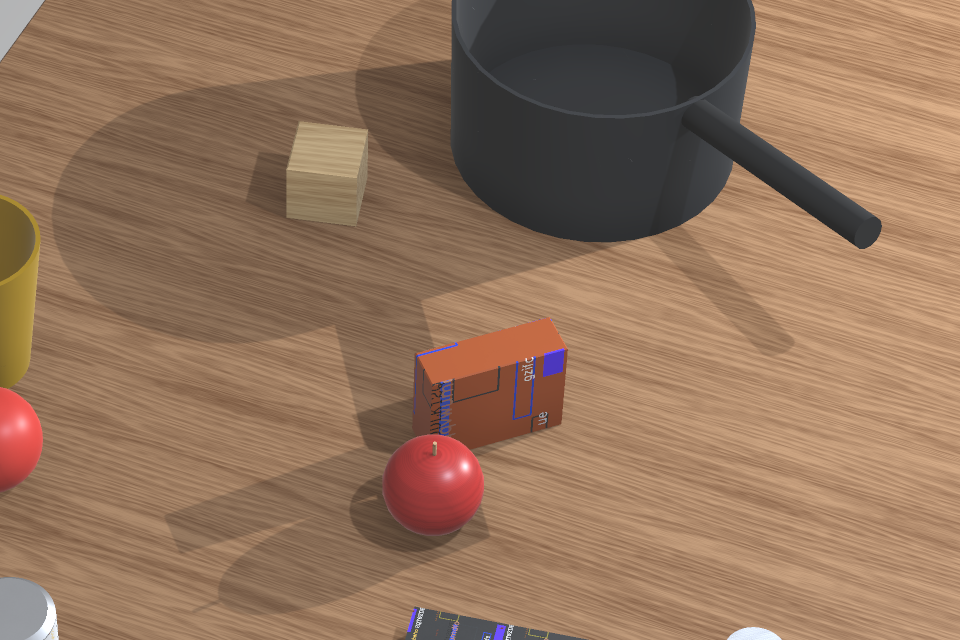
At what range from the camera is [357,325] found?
205.0cm

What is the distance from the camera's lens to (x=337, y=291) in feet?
6.792

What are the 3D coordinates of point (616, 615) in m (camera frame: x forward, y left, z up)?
(1.897, -0.081, -0.175)

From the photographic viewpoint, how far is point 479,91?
6.771ft

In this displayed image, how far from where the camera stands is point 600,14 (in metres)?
2.218

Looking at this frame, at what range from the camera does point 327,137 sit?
82.72 inches

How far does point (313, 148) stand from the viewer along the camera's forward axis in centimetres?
209.3

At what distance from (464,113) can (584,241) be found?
0.116 meters

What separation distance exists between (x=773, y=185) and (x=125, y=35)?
51.0 cm

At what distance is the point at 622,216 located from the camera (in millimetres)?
2093

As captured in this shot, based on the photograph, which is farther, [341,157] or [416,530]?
[341,157]

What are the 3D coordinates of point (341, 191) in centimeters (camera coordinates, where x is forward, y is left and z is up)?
(208.8, 9.1, 8.4)

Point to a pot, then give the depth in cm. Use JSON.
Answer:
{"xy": [616, 154], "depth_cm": 204.8}

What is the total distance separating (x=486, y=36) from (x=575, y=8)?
2.79 inches

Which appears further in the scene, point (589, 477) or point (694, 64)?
point (694, 64)

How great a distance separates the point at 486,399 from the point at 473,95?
0.230m

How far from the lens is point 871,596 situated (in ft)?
6.280

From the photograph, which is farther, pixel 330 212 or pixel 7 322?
pixel 330 212
